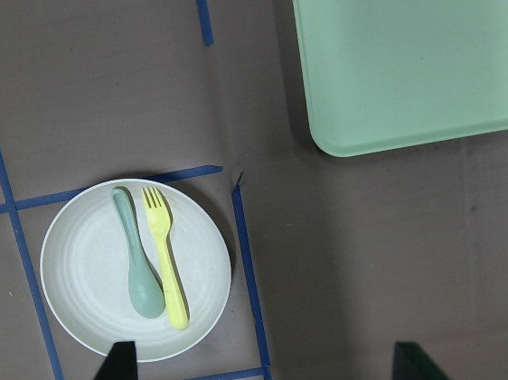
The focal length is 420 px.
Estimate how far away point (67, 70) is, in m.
0.424
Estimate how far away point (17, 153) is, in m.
0.442
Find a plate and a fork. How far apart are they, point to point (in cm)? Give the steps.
Plate: at (85, 252), depth ≈ 46.3 cm
Fork: at (157, 211), depth ≈ 44.1 cm
Difference in the image plane ≈ 9.4 cm
Depth difference = 46.3 - 44.1 = 2.2 cm
Distance = sqrt(difference in the image plane^2 + depth difference^2) = sqrt(9.4^2 + 2.2^2) = 9.7 cm
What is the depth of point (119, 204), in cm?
43.9
